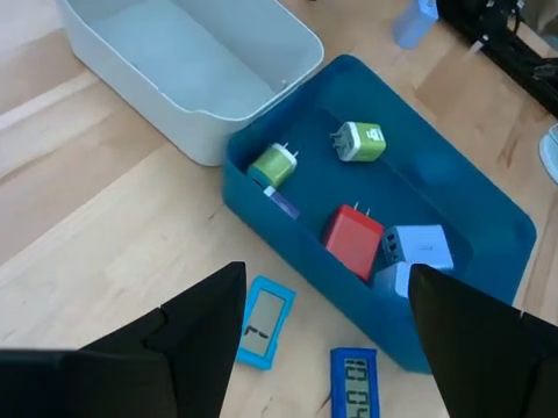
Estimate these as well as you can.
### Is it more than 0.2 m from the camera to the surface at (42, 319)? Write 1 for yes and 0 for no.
1

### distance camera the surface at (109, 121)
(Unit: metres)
about 0.320 m

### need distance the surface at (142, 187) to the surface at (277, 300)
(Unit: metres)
about 0.141 m

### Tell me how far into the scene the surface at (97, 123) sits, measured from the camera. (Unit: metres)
about 0.315 m

